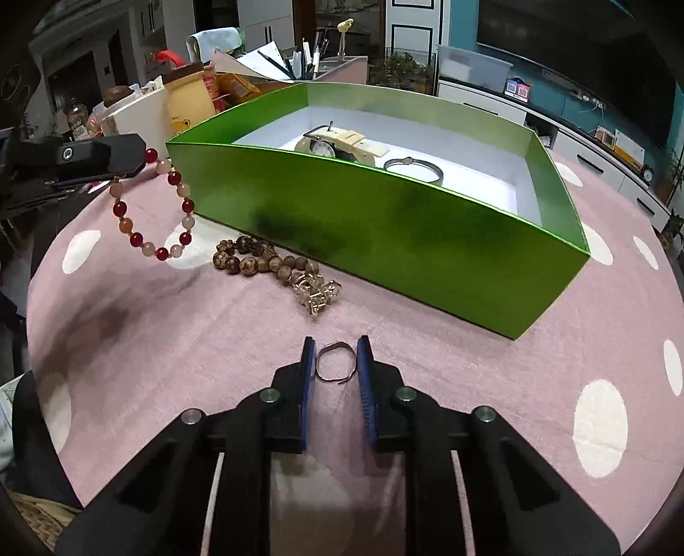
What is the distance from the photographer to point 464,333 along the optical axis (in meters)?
0.133

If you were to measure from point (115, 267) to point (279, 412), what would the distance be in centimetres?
21.5

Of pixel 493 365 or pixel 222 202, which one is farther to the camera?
pixel 222 202

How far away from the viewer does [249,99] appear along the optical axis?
1.166 ft

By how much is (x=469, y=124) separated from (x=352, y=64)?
11.68 inches

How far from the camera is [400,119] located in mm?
252

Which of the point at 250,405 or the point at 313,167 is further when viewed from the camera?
the point at 313,167

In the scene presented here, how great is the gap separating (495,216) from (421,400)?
72 mm

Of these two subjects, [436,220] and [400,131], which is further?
[400,131]

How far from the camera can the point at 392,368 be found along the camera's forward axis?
0.096 metres

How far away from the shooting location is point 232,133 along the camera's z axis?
0.693ft

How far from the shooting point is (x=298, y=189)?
0.422 feet

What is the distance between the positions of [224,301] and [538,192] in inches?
9.35

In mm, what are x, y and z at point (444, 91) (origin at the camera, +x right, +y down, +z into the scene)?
(683, -1203, 1279)

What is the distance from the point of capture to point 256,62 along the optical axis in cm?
29.5

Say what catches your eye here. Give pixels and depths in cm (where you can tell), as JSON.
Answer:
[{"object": "counter", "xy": [449, 377], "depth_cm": 11.8}, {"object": "brown wooden bead string", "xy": [257, 257]}, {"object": "red-and-peach bead bracelet", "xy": [165, 214]}, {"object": "green box", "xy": [385, 240], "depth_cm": 12.6}, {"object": "thin wire ring", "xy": [334, 362]}]

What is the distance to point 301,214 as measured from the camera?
0.142m

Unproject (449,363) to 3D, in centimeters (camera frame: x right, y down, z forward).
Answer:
(5.8, 4.4, 12.3)
